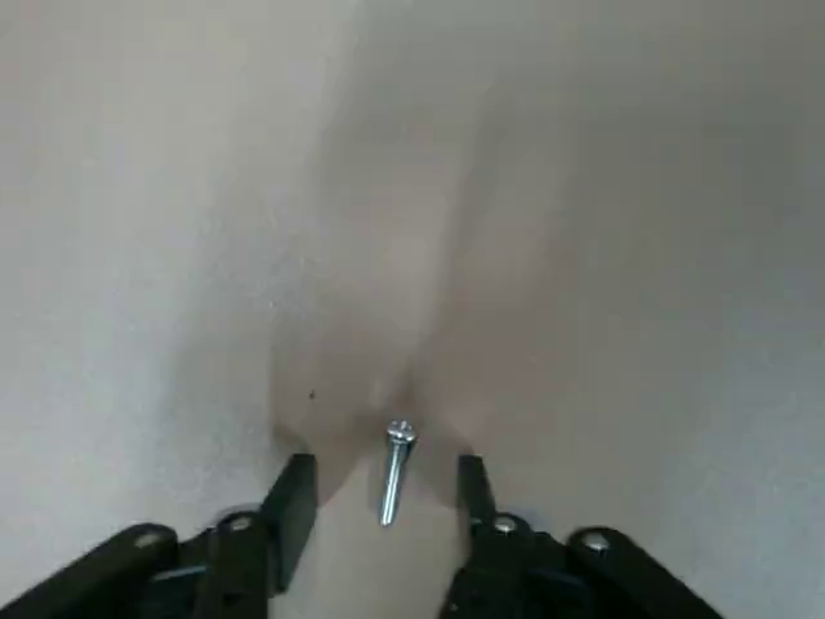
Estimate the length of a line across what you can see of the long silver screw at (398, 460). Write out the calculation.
Physical size ≈ 3.4 cm
Opposite edges: (393, 521), (403, 419)
Size in the image = √((403 - 393)² + (521 - 419)²) = 102 px
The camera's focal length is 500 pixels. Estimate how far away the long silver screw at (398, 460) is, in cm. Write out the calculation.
Depth = focal length · physical size / size in the image = 500 · 3.4 / 102 = 16.7 cm
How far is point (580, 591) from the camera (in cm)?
9.5
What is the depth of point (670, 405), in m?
0.15
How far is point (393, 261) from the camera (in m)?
0.15
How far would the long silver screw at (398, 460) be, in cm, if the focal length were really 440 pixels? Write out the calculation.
Depth = focal length · physical size / size in the image = 440 · 3.4 / 102 = 14.7 cm
